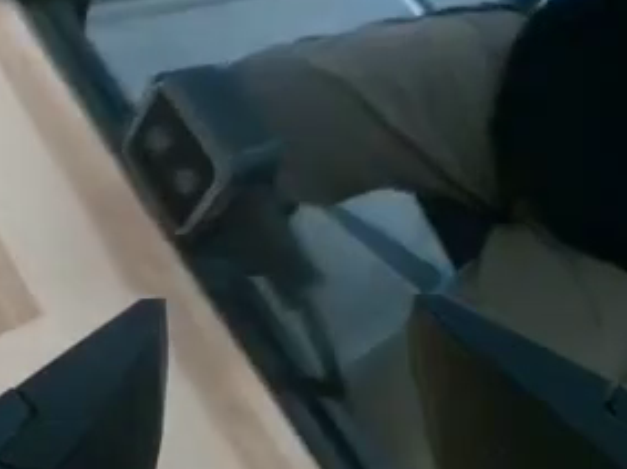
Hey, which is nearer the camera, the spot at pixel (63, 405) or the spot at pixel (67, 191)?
Pretty sure it's the spot at pixel (63, 405).
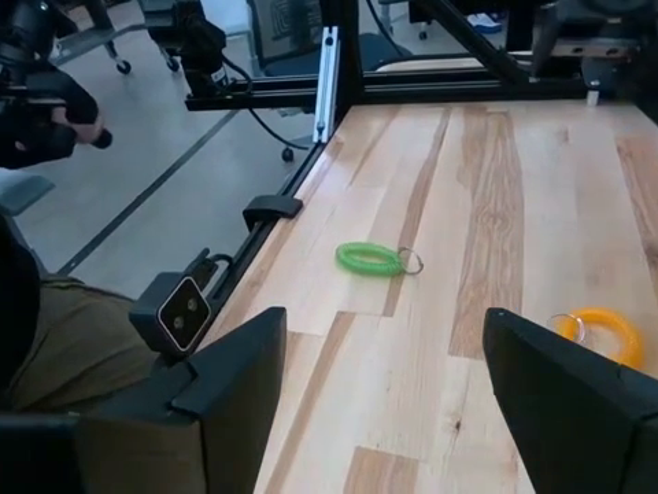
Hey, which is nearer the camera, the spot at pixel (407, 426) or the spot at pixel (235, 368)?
Pretty sure it's the spot at pixel (235, 368).
